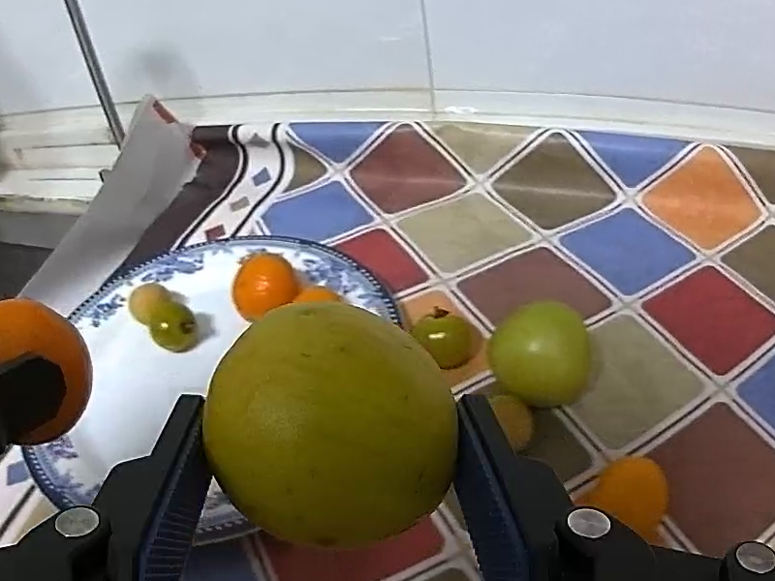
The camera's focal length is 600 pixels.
**Question:** With two side-by-side cameras at this spot, which would have the smaller pixel offset between views: the big green fruit at [541, 348] or the big yellow-green fruit at [330, 417]?
1: the big yellow-green fruit
2: the big green fruit
**Answer:** 2

**Question:** Measuring sideways from the big green fruit at [541, 348], which edge of the frame, right or left, could a ruler reach only in the longest distance?
1: right
2: left
**Answer:** 2

**Question:** If I put my fingers on the left side of the big green fruit at [541, 348], from the camera's view, are they between the big green fruit at [541, 348] and the big yellow-green fruit at [330, 417]?
1: yes
2: no
**Answer:** 1

**Question:** If someone denied that the big yellow-green fruit at [330, 417] is farther from the camera than the small green fruit at [444, 334], would they be wrong or right?
1: wrong
2: right
**Answer:** 2

